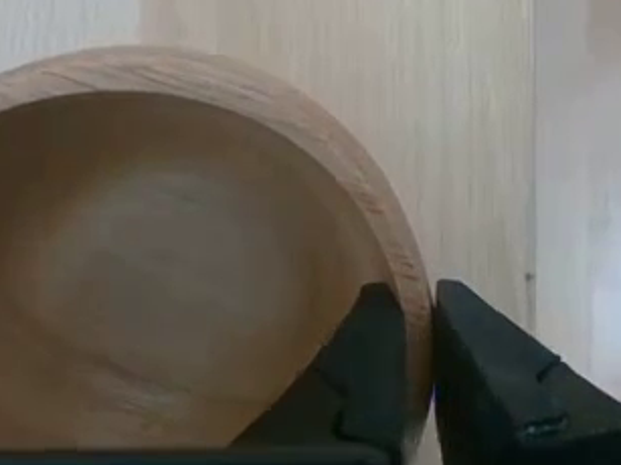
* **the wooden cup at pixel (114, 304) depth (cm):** 13.7
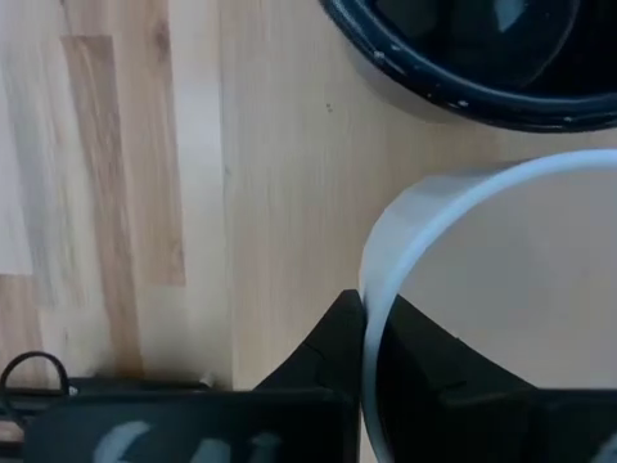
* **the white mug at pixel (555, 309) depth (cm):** 12.9
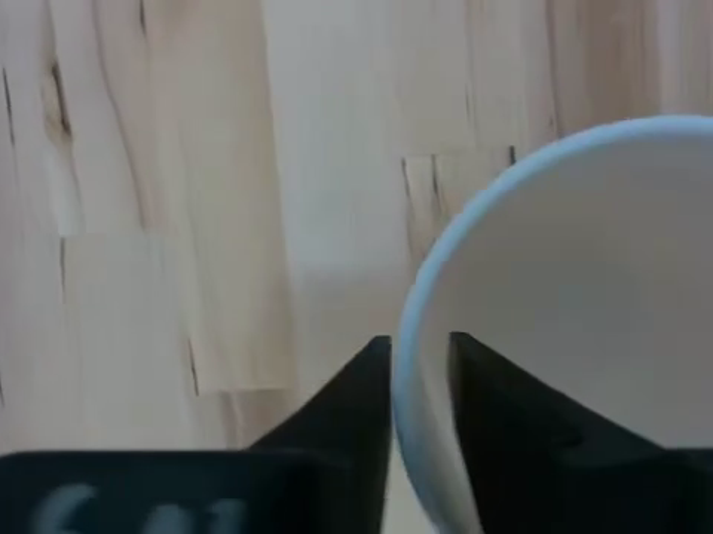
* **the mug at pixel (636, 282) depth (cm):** 14.2
